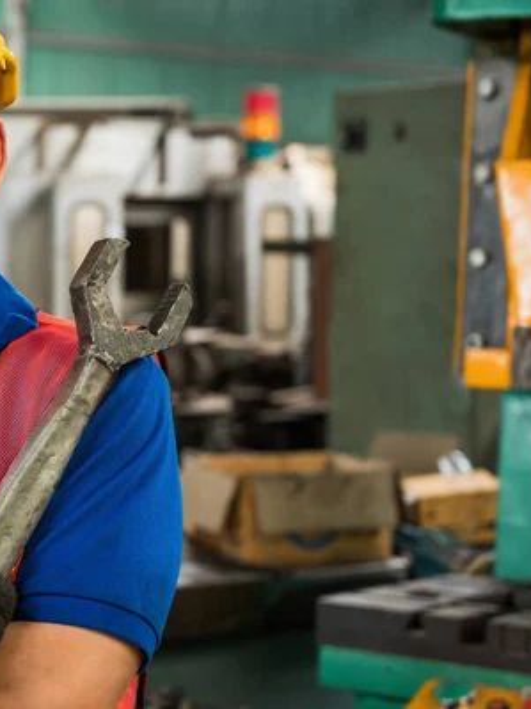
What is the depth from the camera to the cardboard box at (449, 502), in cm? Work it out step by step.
Edge pixels: (403, 507), (497, 507)
Physical span across the view ≈ 30.3 cm
Span in pixels = 497 − 403 = 94 px
Focal length ≈ 1530 px
Distance from the camera = focal length × physical span / span in pixels = 1530 × 30.3 / 94 = 493.2 cm
